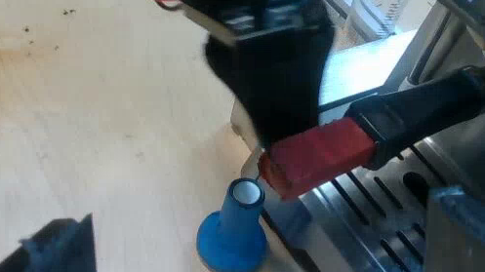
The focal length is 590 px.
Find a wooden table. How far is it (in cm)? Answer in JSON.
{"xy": [73, 82], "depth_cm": 51.8}
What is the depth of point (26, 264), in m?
0.085
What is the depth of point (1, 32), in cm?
54.3
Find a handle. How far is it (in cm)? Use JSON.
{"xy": [434, 106], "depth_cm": 27.8}
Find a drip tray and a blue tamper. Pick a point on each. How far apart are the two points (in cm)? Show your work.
Drip tray: at (385, 209), depth ≈ 41.3 cm
Blue tamper: at (234, 233), depth ≈ 40.0 cm
Gap in the image plane ≈ 10.5 cm
Depth gap = 41.3 - 40.0 = 1.3 cm
Straight-line distance = √(gap in the image plane² + depth gap²) = √(10.5² + 1.3²) = 10.6 cm
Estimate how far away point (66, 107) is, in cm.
49.7
